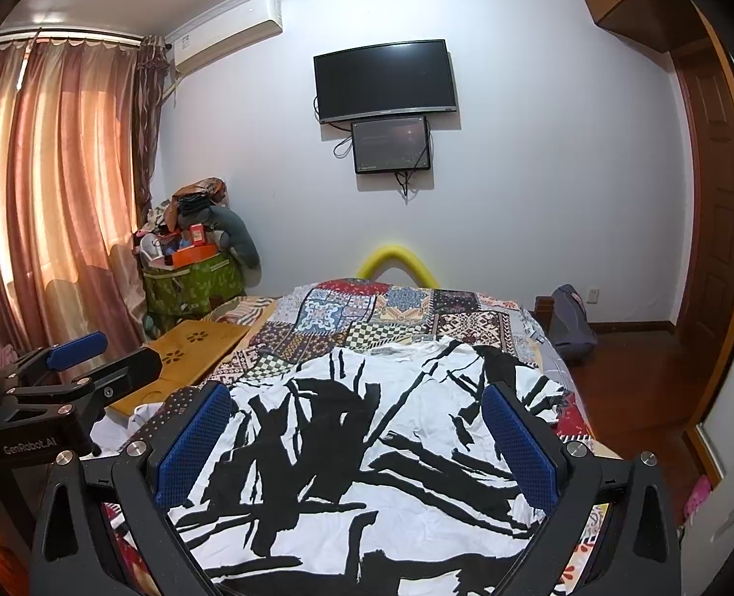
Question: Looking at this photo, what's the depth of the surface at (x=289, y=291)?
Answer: Its depth is about 190.4 cm.

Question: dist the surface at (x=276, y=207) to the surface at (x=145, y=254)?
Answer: About 93.0 cm apart.

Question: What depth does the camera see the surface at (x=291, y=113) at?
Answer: Roughly 148.7 cm from the viewpoint.

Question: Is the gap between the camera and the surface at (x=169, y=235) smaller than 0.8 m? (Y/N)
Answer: N.

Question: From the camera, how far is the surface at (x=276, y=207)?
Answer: 172.1 cm from the camera.

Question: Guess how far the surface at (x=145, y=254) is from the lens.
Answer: 153.2 cm.

